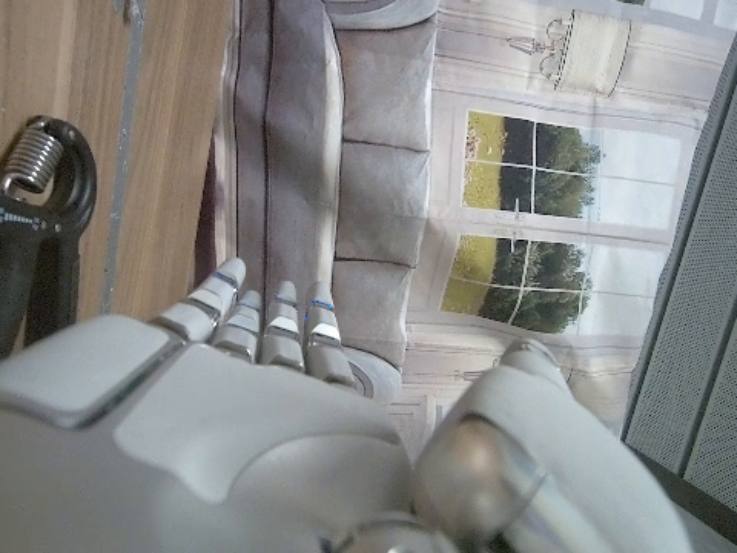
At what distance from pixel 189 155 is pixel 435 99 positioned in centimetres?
39.6

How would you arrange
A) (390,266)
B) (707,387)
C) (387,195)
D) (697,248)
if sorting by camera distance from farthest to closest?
(697,248) → (707,387) → (390,266) → (387,195)

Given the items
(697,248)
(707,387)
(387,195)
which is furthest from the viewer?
(697,248)

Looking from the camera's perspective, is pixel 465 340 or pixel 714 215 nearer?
pixel 465 340

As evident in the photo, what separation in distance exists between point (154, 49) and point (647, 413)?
5.739ft

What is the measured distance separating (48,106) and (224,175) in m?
0.371

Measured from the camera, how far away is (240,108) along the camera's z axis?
53.2 centimetres

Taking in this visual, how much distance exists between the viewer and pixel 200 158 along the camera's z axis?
19.90 inches

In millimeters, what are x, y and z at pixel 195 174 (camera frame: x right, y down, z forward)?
(-258, -140, 498)

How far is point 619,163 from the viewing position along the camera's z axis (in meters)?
0.655

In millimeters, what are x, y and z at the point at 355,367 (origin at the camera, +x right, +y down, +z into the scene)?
(-26, 157, 626)

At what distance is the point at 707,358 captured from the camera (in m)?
1.192

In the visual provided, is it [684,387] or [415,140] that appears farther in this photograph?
[684,387]

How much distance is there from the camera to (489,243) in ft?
1.984

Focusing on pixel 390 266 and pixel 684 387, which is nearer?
pixel 390 266

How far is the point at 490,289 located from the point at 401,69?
0.376m

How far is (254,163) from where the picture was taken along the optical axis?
0.556m

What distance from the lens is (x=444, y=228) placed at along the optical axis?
0.588m

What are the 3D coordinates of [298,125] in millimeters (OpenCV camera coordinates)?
(-111, -219, 537)

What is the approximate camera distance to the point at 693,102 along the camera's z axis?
67.8cm

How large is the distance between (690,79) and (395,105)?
1.816ft

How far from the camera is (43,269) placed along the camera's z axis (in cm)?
19.6

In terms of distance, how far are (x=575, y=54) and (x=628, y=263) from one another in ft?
1.183
